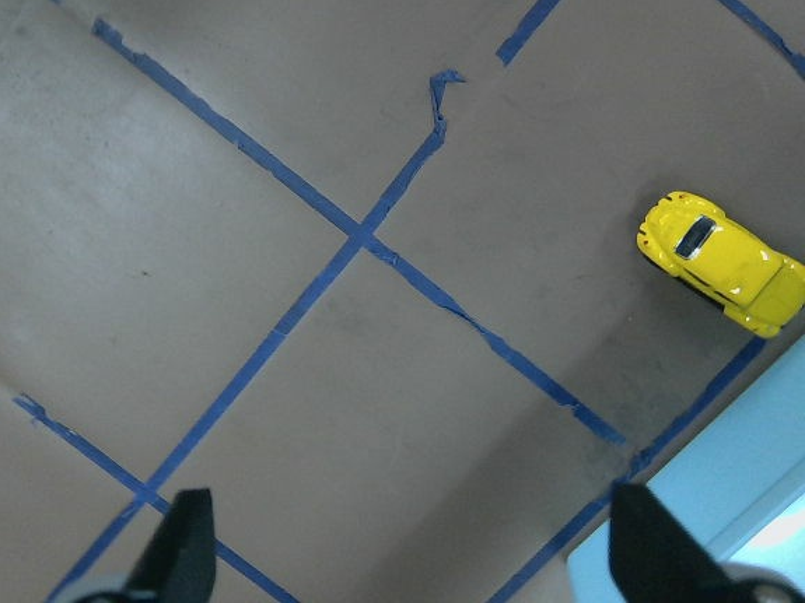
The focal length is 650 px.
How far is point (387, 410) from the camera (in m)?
0.43
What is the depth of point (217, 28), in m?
0.39
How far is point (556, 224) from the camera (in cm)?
40.3
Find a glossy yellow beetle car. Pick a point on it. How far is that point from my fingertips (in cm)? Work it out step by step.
Where the fingertips would meet: at (409, 506), depth: about 16.0 cm
Glossy yellow beetle car: at (685, 235), depth: about 37.0 cm
Forward = object depth - fingertip depth = 37.0 - 16.0 = 21.0 cm
Right of the fingertips: about 17.2 cm
Down from the fingertips: about -7.6 cm
Straight-line distance = sqrt(forward^2 + right^2 + down^2) = sqrt(21.0^2 + 17.2^2 + (-7.6)^2) = 28.2 cm
